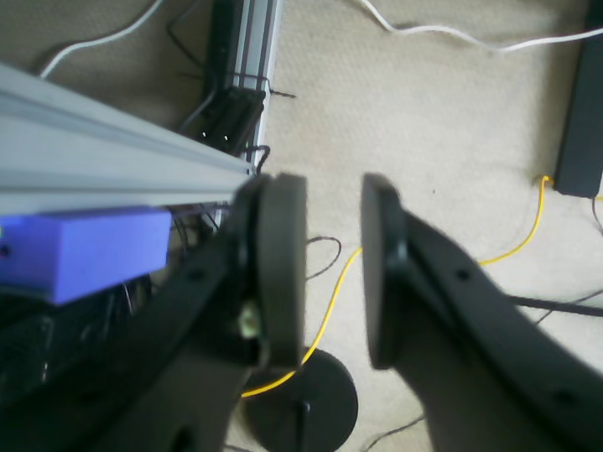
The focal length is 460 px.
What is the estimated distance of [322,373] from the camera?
871 millimetres

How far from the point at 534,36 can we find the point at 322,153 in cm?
45.0

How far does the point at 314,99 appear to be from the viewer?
33.13 inches

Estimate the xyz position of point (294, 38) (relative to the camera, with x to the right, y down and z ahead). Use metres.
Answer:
(-0.010, -0.338, 0.833)

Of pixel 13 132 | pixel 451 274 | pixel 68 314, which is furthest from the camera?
pixel 68 314

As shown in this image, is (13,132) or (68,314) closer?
(13,132)

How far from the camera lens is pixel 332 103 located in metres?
0.842

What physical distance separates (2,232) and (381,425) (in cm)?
84.1

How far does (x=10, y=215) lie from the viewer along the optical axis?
21.1cm

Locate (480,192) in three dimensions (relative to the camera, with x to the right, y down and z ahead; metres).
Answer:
(0.341, -0.064, 0.850)

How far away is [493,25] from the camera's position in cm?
82.6

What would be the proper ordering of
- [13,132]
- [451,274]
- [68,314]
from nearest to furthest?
[451,274]
[13,132]
[68,314]

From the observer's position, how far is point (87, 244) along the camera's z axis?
0.232 m

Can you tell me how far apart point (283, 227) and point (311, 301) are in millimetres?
793

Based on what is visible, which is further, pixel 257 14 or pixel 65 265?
pixel 257 14

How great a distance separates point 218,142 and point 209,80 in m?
0.231

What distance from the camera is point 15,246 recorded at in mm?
214

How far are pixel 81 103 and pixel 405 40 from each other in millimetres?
724

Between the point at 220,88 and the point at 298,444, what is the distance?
626 mm

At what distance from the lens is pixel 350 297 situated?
2.866ft

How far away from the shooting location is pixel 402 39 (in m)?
0.830

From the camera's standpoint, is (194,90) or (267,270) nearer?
(267,270)

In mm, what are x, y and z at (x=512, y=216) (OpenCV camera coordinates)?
(402, -18, 852)
